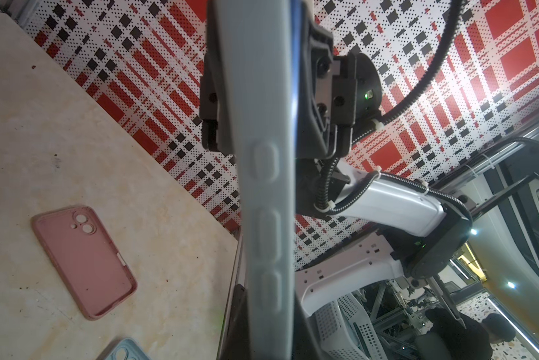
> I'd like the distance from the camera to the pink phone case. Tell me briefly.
About 0.315 metres from the camera.
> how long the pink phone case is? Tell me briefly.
0.151 metres.
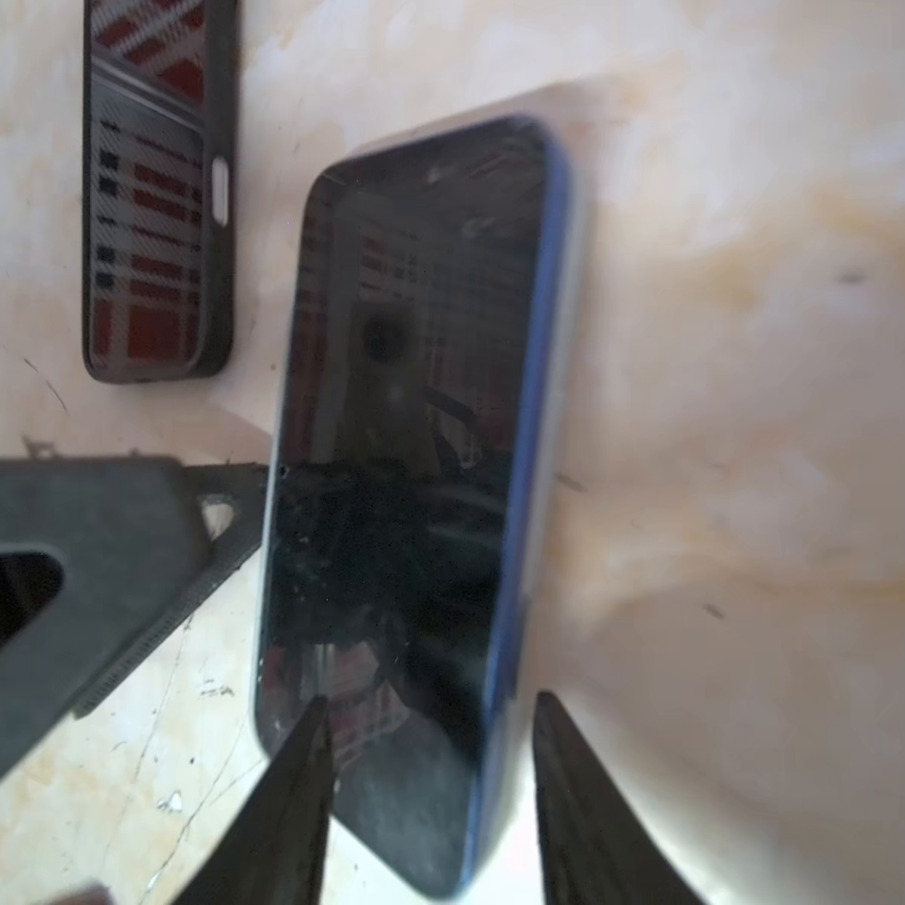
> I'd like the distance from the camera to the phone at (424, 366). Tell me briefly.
About 0.108 metres from the camera.
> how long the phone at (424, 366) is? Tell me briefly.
0.147 metres.
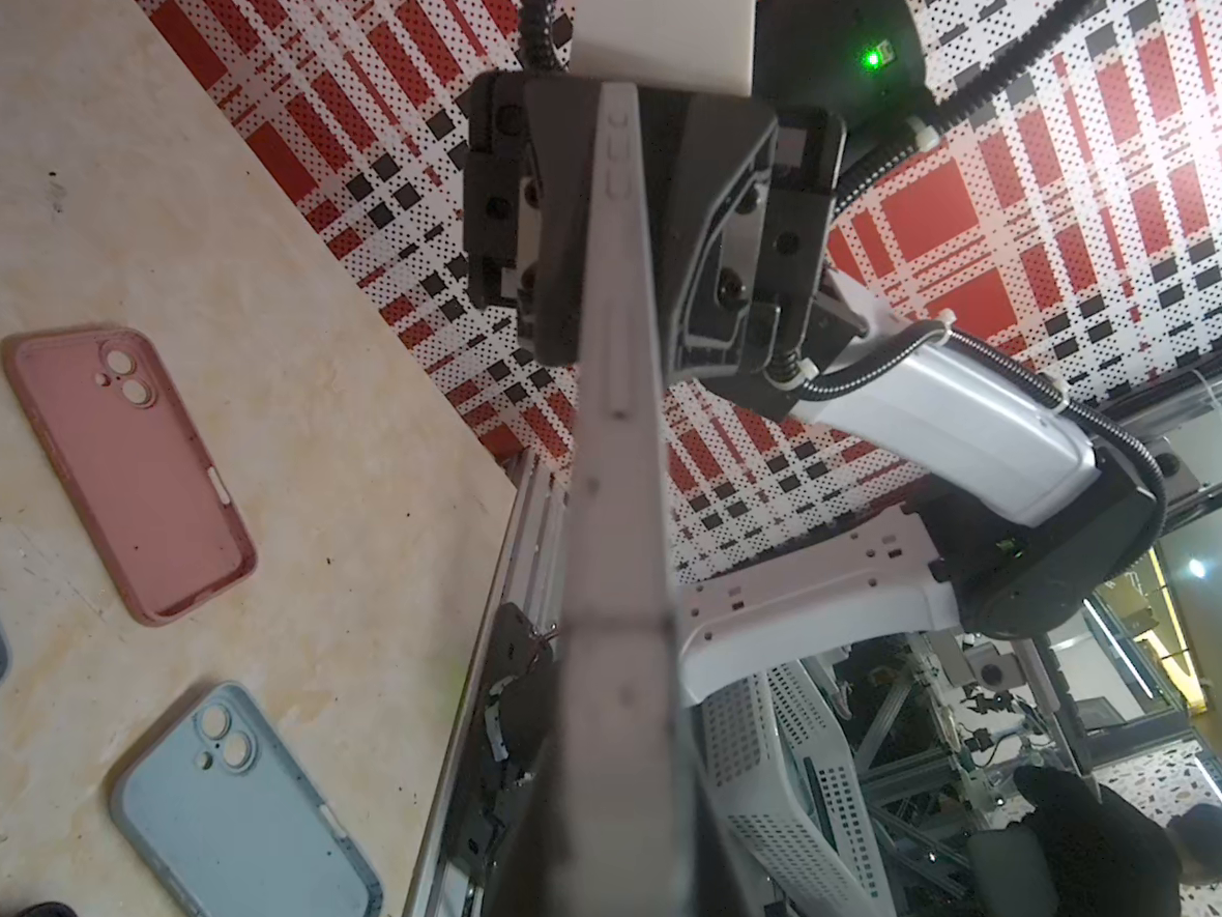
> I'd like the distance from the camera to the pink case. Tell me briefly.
About 0.371 metres from the camera.
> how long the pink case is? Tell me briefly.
0.151 metres.
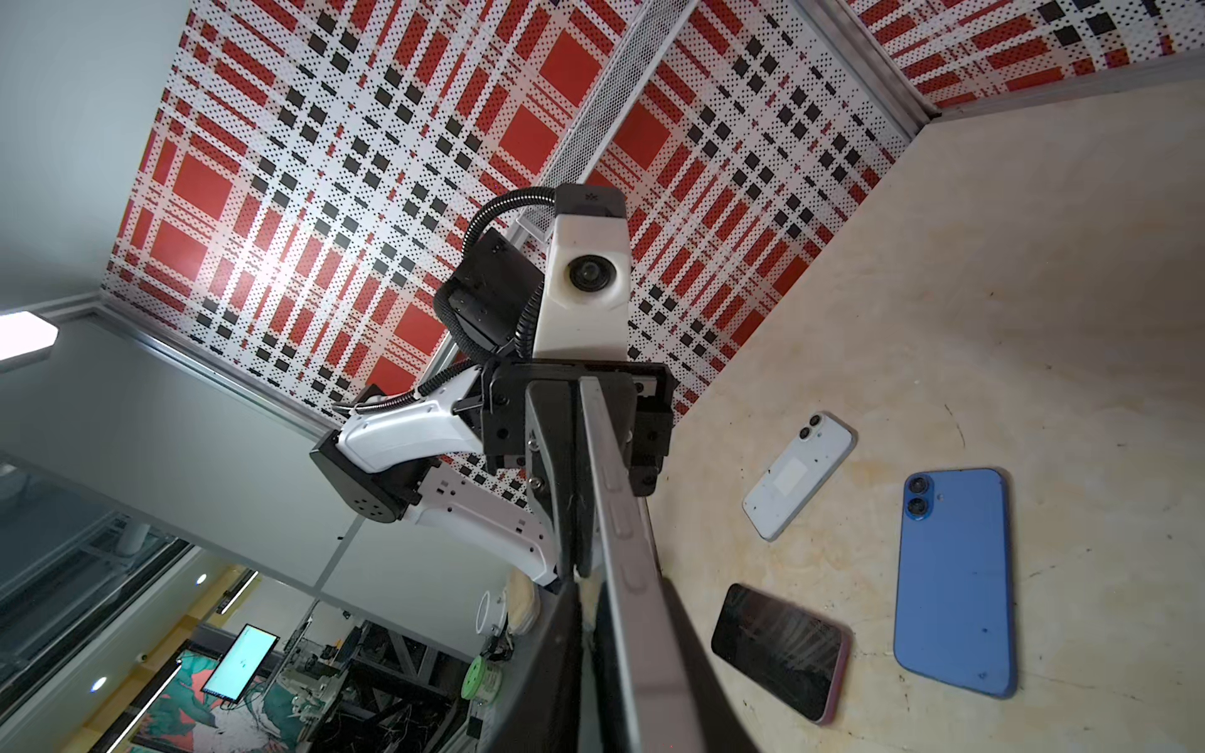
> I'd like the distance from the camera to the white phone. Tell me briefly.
About 0.474 metres from the camera.
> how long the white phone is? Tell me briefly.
0.146 metres.
